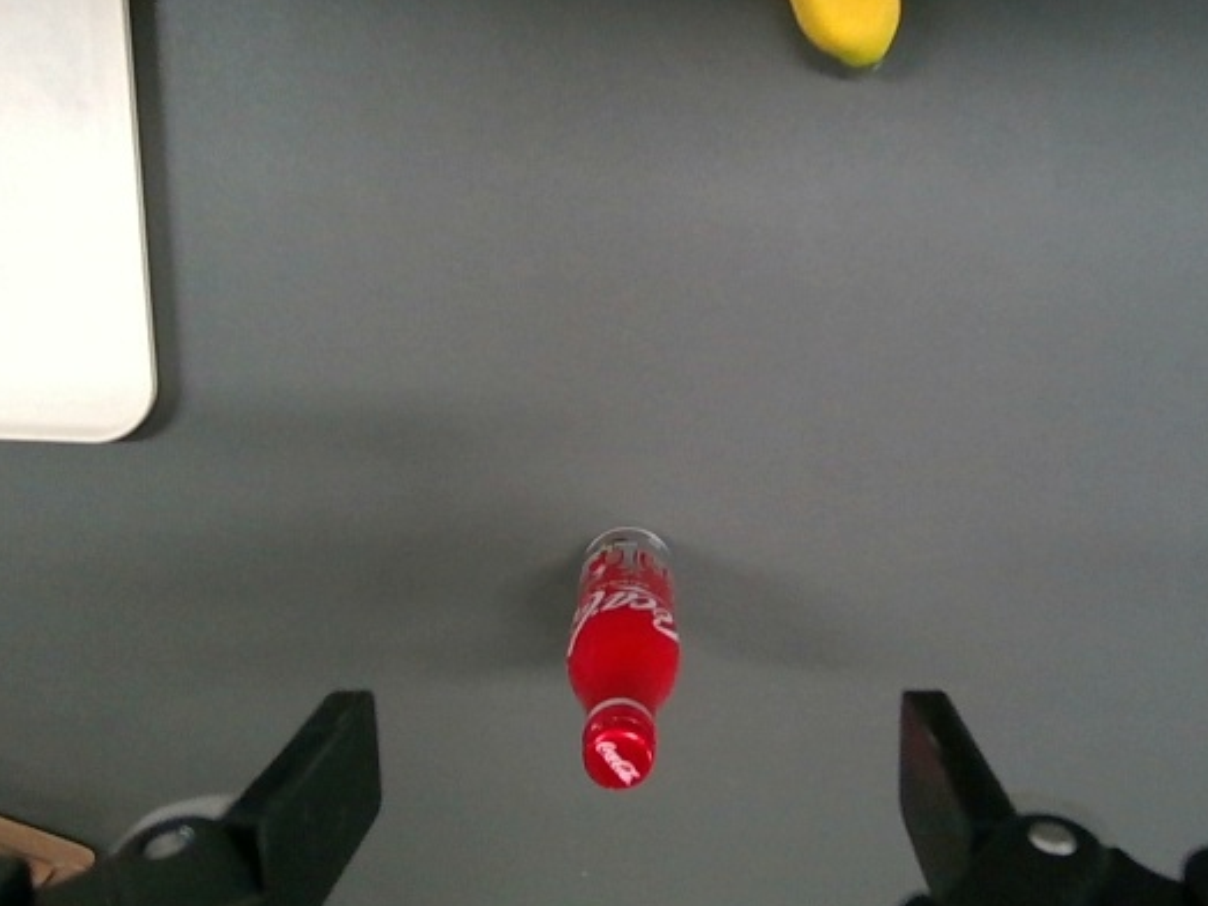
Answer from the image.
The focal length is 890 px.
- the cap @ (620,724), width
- Approximately 2.6 cm.
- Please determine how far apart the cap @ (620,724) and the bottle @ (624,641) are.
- Approximately 5.0 cm.
